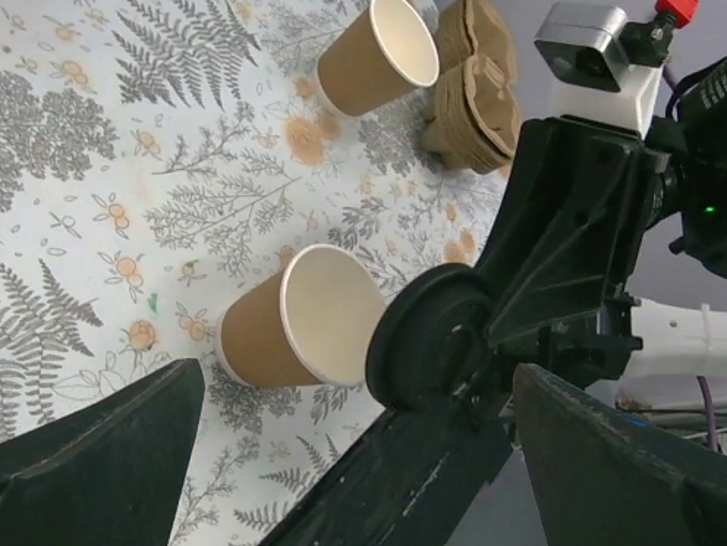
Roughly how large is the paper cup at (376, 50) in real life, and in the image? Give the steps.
Actual size: about 10.9 cm
Edge pixels: (316, 76), (426, 29)
Size in pixels = sqrt((426 - 316)^2 + (76 - 29)^2) = 120 px
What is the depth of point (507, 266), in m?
0.330
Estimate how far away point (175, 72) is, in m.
0.422
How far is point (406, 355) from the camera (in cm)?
28.3
